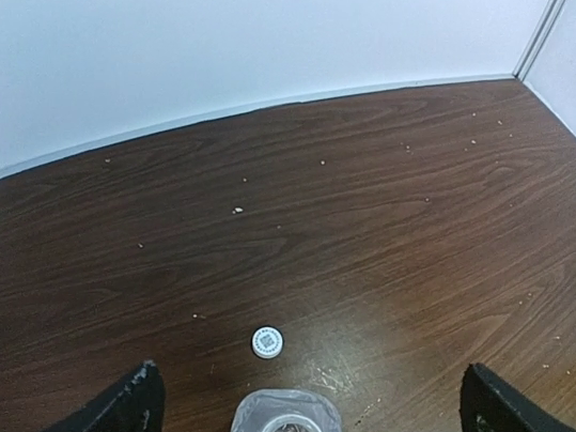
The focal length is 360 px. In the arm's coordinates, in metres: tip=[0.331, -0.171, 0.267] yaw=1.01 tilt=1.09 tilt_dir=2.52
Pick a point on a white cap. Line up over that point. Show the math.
White cap: pixel (267, 340)
Going straight down, the gripper lands at: (291, 412)
Error right in the picture ≈ -0.014 m
Error up in the picture ≈ 0.084 m
Picture right, in the arm's axes = (cos(yaw), sin(yaw)) = (cos(1.01), sin(1.01)) = (0.532, 0.847)
Picture up, in the arm's axes = (-sin(yaw), cos(yaw)) = (-0.847, 0.532)
Move = error right * picture right + error up * picture up = -0.014 * (0.532, 0.847) + 0.084 * (-0.847, 0.532) = (-0.079, 0.033) m
Goal = tip + move = (0.331, -0.171) + (-0.079, 0.033) = (0.252, -0.138) m
Distance to move = sqrt((-0.079)^2 + 0.033^2) = 0.086 m
Already lined up (within 0.02 m)? 0.086 >= 0.02, so no
